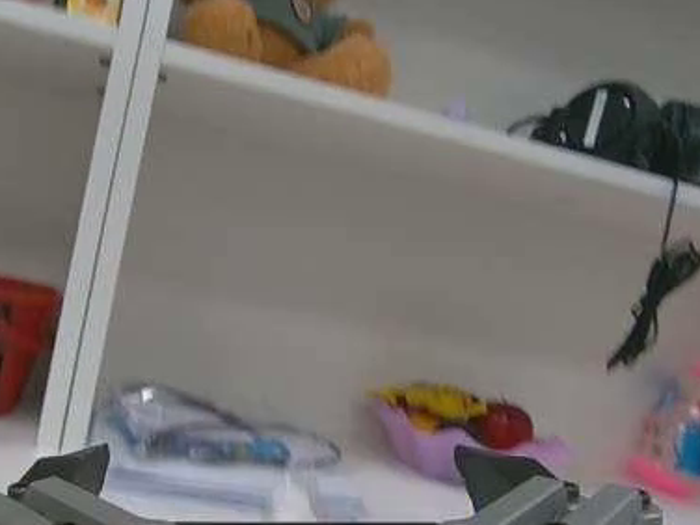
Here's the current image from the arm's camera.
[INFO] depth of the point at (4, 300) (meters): 0.592
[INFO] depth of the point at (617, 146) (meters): 0.767
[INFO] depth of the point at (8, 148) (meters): 0.751
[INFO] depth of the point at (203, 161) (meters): 0.824
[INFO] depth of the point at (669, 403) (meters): 1.028
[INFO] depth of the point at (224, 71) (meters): 0.593
